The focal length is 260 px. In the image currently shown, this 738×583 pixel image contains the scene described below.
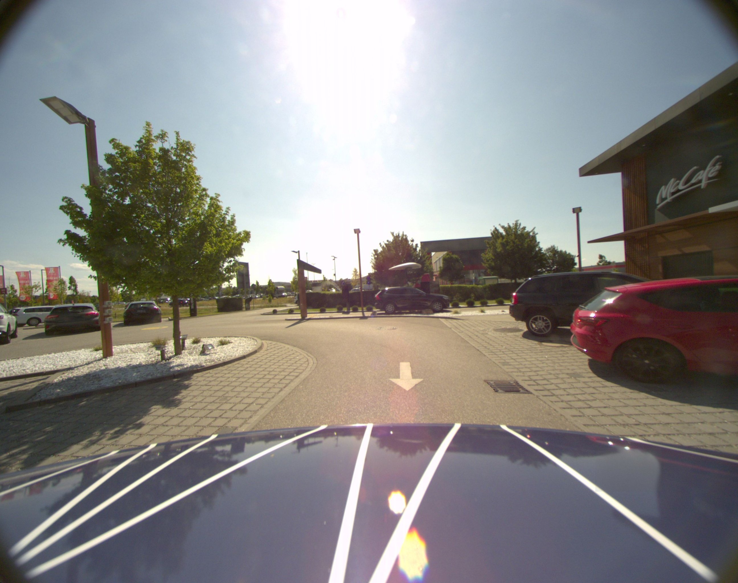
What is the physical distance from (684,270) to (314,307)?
24529 millimetres

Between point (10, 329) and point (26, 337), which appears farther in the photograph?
point (26, 337)

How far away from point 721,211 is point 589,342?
13.5 meters

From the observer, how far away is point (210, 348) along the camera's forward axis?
7493mm

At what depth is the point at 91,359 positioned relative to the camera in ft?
22.6

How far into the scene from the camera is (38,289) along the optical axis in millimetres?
32814

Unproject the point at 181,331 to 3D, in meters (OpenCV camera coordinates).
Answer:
(-8.98, 1.77, 12.32)

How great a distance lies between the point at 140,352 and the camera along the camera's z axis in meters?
7.69

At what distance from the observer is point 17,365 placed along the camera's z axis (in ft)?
22.1

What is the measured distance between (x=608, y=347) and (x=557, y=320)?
3.08 m

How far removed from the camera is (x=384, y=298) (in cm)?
1588

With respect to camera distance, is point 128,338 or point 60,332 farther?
point 60,332

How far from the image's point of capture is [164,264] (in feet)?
17.4

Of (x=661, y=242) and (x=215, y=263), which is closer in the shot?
(x=215, y=263)

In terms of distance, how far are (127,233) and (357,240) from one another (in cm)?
1473

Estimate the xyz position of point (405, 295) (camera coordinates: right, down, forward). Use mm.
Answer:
(2157, 63, 15779)

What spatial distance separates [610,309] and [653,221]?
57.6ft

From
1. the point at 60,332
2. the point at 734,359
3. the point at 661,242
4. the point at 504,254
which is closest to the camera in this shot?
the point at 734,359

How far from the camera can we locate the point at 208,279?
18.7 ft

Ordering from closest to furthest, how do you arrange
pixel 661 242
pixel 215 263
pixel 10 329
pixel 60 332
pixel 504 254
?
pixel 215 263
pixel 10 329
pixel 60 332
pixel 661 242
pixel 504 254

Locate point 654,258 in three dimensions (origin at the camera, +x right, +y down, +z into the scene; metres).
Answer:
(16.67, -2.11, 15.22)

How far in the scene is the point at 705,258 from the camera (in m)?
12.9

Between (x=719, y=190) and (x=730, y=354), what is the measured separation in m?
15.7
